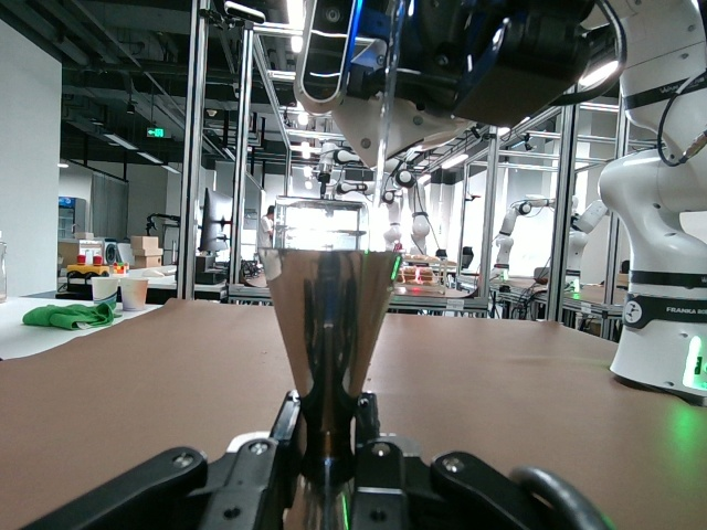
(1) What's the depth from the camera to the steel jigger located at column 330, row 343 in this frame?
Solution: 12.9 cm
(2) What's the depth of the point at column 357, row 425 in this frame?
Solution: 14.2 cm
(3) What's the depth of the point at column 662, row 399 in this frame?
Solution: 63.3 cm
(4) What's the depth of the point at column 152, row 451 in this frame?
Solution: 38.4 cm
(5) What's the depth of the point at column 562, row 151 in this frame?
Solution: 134.3 cm
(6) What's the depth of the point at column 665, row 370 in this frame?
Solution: 65.4 cm
